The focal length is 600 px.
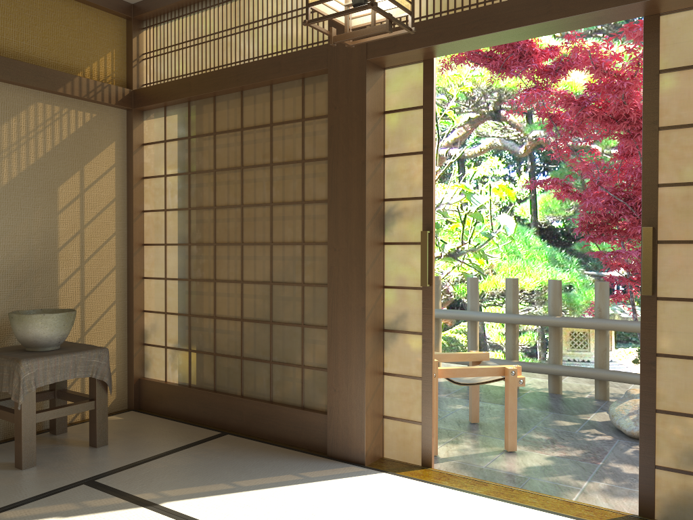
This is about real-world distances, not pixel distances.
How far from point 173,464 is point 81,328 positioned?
1409 mm

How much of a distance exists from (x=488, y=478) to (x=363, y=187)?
5.86 feet

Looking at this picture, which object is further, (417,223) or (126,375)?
(126,375)

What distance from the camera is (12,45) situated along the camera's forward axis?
12.4 feet

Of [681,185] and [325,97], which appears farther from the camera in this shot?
[325,97]

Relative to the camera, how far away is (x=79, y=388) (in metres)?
4.18

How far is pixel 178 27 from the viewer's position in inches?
168

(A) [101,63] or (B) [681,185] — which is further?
(A) [101,63]

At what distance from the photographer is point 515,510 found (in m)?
2.72

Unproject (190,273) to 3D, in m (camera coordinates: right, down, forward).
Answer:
(-1.10, 0.09, 4.23)

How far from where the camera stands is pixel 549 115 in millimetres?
6224

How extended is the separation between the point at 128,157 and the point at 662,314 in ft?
12.0

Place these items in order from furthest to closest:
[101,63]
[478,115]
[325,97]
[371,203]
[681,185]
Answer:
[478,115] → [101,63] → [325,97] → [371,203] → [681,185]

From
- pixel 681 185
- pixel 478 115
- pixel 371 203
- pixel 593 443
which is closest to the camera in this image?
pixel 681 185

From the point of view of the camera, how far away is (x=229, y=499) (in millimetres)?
2844

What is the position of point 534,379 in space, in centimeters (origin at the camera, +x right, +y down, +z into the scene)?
(204, 129, 649)

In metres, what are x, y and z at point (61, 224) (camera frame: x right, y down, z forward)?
(-1.93, -0.24, 4.06)

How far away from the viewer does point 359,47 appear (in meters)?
3.30

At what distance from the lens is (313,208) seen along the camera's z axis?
3.61 metres

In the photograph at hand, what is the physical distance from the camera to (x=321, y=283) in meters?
3.58

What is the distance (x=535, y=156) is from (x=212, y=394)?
21.3 feet

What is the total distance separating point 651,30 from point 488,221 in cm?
643

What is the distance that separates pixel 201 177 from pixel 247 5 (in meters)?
1.16
